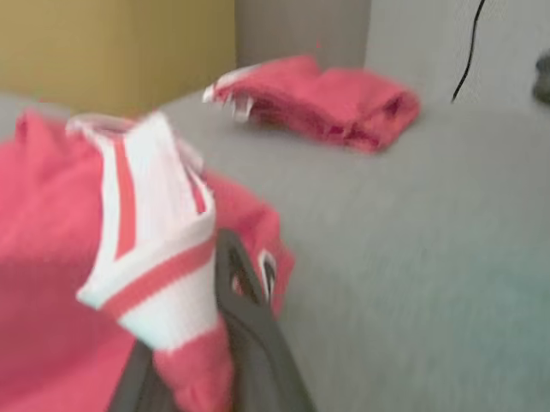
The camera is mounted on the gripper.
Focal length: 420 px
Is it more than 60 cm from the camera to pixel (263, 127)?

No.

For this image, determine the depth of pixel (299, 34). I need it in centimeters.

80.7 cm.

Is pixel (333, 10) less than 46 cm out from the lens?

No.

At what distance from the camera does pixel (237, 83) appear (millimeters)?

362 mm.

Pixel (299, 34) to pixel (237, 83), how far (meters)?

0.502 m.

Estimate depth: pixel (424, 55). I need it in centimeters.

93.0 cm.

